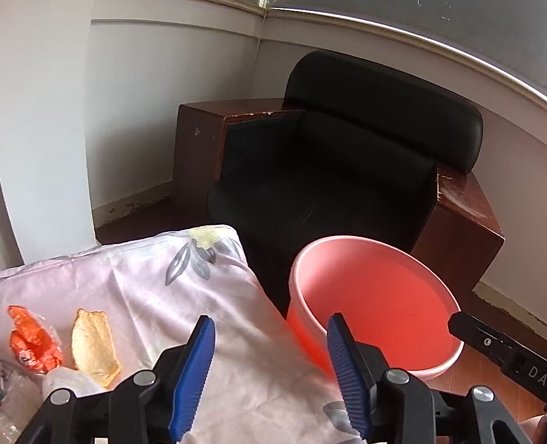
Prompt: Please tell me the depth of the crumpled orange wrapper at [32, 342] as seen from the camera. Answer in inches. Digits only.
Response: 6.2

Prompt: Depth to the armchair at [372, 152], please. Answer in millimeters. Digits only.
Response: 1011

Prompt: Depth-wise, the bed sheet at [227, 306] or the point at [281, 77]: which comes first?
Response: bed sheet at [227, 306]

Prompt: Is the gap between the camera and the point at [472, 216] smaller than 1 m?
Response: yep

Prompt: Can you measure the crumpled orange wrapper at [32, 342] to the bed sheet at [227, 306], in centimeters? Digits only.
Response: 19.5

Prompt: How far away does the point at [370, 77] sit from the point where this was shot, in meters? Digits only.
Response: 1.023

